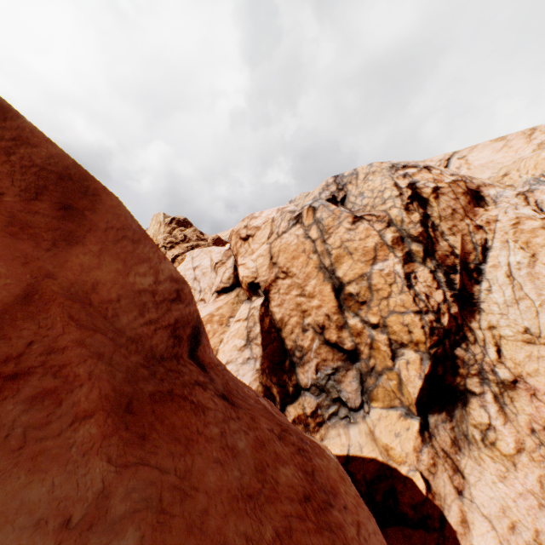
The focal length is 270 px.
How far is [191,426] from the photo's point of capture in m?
2.19

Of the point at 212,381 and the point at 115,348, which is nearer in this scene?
the point at 115,348

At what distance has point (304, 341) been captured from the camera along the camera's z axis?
63.4 feet

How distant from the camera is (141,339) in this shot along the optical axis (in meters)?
2.31

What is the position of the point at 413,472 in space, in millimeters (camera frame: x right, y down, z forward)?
(6691, 9481, 12938)

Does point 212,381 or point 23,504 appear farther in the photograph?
point 212,381

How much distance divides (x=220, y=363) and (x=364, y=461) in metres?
14.9

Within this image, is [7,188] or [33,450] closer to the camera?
[33,450]

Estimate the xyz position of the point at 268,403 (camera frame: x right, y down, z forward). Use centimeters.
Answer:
(-9, 299, 623)

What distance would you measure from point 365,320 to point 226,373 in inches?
595

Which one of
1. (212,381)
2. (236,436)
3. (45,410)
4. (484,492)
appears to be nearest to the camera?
(45,410)

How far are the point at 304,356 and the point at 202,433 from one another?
702 inches

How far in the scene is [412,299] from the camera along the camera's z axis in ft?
52.1

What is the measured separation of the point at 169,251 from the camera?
154 ft

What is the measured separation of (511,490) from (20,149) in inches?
756

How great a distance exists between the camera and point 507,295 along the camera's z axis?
1664 centimetres

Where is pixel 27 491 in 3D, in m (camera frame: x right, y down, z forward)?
(-1.10, 0.98, 1.22)

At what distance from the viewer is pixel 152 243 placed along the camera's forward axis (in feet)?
8.07

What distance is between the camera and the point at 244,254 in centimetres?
2458

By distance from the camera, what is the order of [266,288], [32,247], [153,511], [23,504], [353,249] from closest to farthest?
[23,504] < [153,511] < [32,247] < [353,249] < [266,288]

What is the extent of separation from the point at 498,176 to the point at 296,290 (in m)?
21.5

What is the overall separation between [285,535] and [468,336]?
17.6 meters

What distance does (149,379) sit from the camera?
2.21 meters
